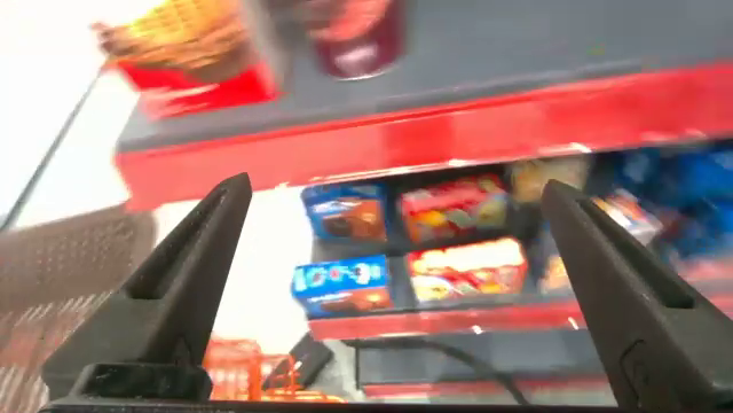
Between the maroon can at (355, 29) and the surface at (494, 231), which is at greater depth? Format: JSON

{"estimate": "surface at (494, 231)"}

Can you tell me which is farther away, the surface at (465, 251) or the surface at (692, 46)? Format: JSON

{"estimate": "surface at (465, 251)"}

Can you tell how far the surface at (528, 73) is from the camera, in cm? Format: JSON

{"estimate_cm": 22.0}

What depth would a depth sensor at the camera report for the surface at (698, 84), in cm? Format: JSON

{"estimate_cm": 20.5}

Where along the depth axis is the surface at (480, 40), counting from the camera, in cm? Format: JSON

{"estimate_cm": 24.4}

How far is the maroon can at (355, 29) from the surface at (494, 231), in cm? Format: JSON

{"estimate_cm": 45.6}

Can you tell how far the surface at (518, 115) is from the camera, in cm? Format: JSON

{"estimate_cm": 22.3}

